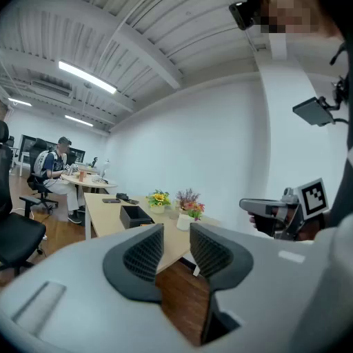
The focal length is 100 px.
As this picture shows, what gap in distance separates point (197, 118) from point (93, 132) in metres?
5.152

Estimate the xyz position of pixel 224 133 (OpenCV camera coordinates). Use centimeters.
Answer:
(60.6, -53.7, 117.4)

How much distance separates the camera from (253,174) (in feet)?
3.066

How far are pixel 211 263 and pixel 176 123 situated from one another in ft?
6.311

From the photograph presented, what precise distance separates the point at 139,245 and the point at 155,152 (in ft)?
6.512

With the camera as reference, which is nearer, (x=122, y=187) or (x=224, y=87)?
(x=224, y=87)

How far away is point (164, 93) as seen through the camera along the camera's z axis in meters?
1.918

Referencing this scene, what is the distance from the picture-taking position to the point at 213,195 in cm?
118.2

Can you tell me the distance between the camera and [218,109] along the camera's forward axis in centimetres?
125.5

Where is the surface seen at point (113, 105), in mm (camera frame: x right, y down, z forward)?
(-2180, -2463, 2897)

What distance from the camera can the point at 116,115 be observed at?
11.774 ft

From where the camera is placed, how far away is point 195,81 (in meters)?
1.416

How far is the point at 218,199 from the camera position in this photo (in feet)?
3.740

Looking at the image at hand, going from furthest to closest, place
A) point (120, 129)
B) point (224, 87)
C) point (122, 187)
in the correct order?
point (120, 129) > point (122, 187) > point (224, 87)

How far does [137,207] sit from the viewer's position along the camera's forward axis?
70.6cm

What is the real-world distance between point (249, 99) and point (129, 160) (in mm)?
2741

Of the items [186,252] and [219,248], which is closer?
[219,248]
